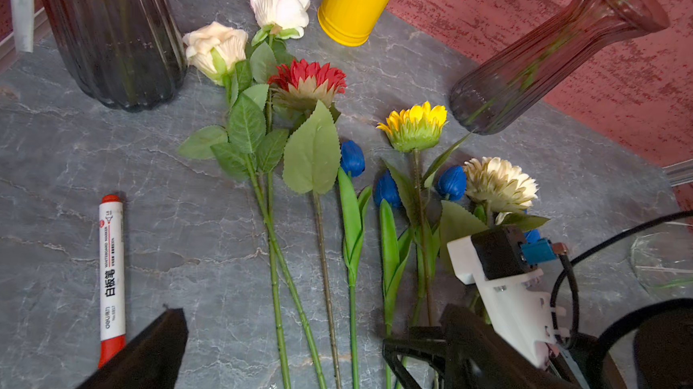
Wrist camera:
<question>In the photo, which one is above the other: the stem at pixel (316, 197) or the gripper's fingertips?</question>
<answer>the stem at pixel (316, 197)</answer>
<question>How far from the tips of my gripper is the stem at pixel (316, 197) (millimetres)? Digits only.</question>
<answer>216</answer>
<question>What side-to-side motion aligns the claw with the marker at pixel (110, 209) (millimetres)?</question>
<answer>left 173</answer>
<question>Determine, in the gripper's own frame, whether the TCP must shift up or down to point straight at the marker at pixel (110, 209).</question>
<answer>down</answer>
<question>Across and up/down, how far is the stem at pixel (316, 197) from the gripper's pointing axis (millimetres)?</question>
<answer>right 2, then down 82</answer>
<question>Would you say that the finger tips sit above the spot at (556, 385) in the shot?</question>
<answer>yes</answer>
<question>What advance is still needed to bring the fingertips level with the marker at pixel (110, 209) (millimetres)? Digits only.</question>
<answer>127</answer>
